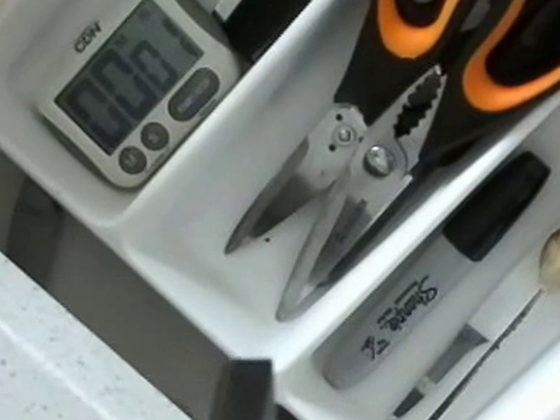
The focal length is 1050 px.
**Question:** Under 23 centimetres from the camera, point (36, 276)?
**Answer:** No

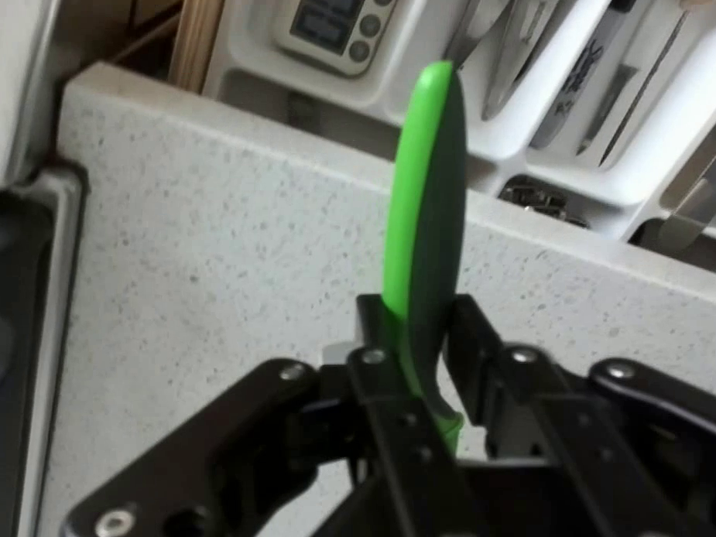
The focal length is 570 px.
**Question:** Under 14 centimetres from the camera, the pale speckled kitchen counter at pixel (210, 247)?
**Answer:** No

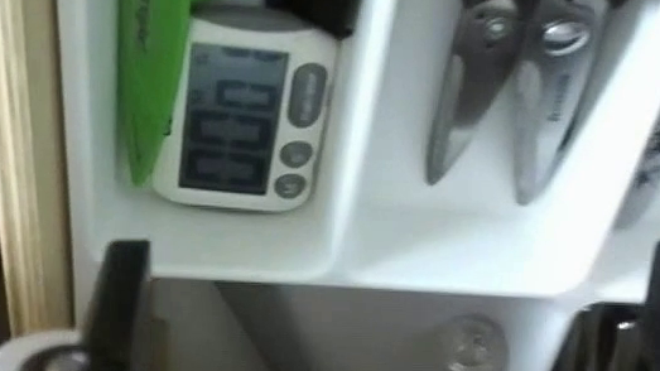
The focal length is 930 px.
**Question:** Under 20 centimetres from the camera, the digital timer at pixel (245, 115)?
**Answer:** No

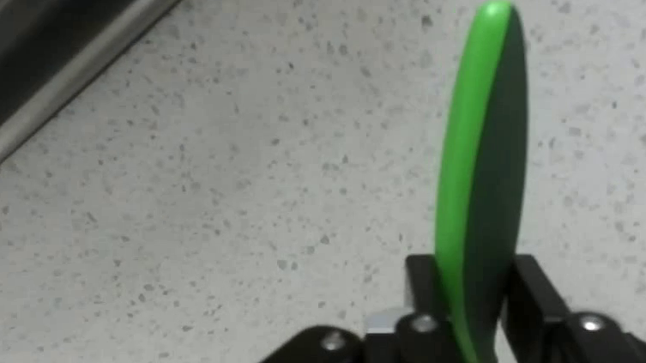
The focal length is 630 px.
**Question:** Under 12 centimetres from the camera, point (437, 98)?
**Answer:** No

